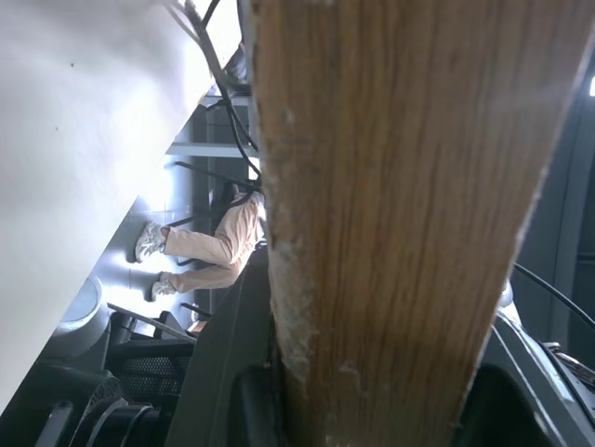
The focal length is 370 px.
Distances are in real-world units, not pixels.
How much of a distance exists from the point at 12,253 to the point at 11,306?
21 mm

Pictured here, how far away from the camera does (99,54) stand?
182mm

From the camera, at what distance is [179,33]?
26.1 cm

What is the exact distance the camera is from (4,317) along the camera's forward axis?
0.465ft

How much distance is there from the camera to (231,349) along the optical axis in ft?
0.199

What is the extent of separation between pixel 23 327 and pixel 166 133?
153mm

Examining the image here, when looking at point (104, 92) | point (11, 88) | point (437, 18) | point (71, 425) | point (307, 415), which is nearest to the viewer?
point (437, 18)

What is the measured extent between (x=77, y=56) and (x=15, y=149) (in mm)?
56

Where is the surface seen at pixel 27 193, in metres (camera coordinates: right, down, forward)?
(-0.110, -0.013, 0.148)

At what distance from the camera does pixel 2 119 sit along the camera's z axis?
13.4 cm

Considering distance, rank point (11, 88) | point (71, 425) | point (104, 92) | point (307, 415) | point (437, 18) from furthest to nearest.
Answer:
point (71, 425)
point (104, 92)
point (11, 88)
point (307, 415)
point (437, 18)

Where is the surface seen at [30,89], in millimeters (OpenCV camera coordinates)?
(-107, -54, 144)

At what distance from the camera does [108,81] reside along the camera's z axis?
7.51 inches

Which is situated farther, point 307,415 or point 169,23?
point 169,23

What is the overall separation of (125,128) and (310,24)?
19.6 cm

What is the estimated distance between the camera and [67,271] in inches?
6.83

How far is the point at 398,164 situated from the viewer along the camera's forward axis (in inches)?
2.00

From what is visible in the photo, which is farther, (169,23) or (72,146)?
(169,23)

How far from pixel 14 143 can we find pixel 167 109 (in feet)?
0.410

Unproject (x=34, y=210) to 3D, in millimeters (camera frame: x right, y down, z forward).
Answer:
(-111, -6, 152)

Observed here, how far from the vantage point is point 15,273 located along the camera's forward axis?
0.146 metres

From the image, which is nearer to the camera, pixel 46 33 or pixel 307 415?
pixel 307 415
